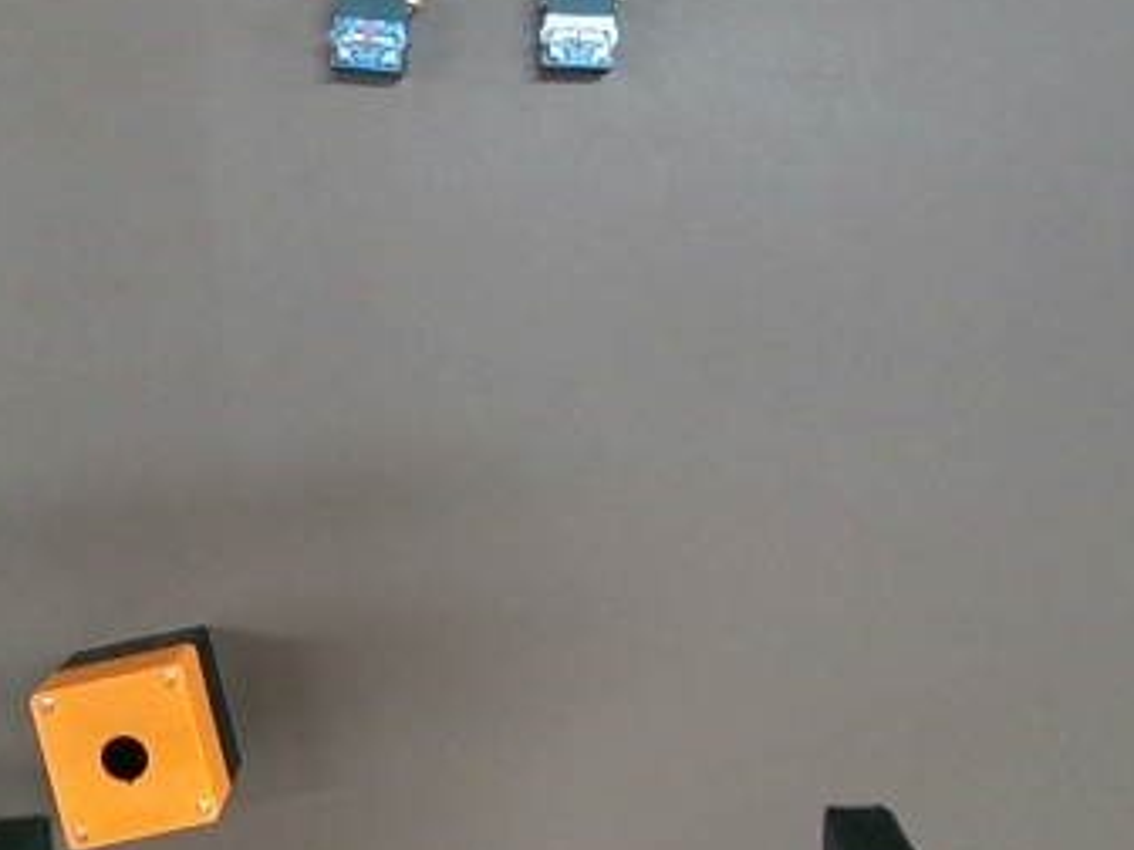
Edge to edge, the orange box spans 8.4 cm.
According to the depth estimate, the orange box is 60.4 cm from the camera.
